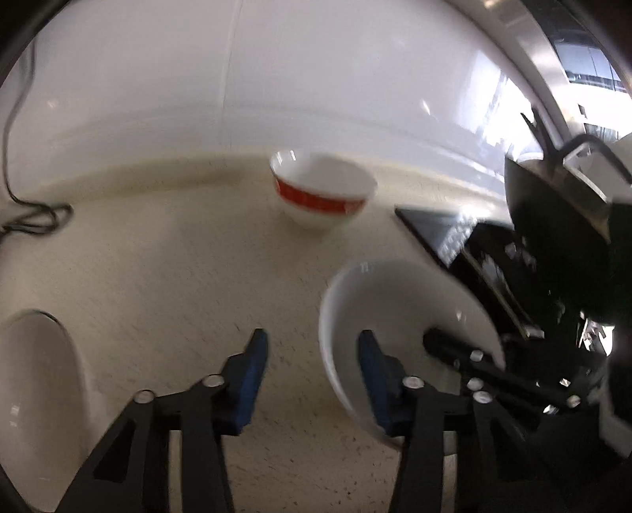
Input: Could you tell me how far apart the surface at 327,407 and the surface at 485,266 really are in cm? Round it. Leave out the unit.
Output: 24
Input: At which pixel can you see any glossy white wall tiles, and how far away, in cm? Not visible? Then just say skip.
Output: 493,118, 30 centimetres
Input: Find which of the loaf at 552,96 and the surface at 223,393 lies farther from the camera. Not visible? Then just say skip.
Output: skip
